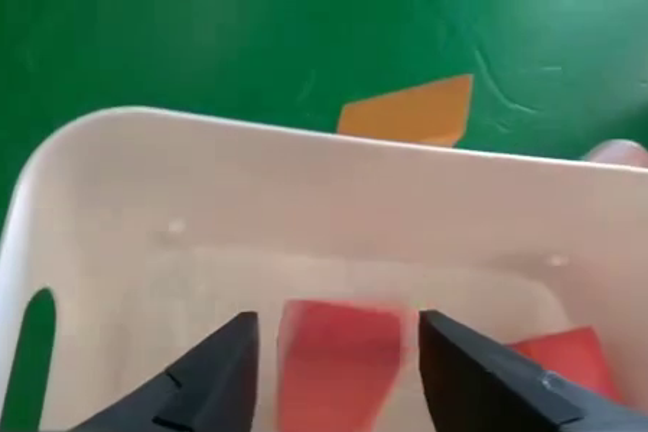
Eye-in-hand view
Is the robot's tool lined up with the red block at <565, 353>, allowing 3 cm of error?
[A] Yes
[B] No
B
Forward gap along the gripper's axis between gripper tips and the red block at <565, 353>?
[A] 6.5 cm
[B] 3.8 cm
B
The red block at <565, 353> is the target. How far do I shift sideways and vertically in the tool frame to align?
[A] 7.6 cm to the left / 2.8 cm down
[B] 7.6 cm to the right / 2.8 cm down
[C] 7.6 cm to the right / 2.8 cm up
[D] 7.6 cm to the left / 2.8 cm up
B
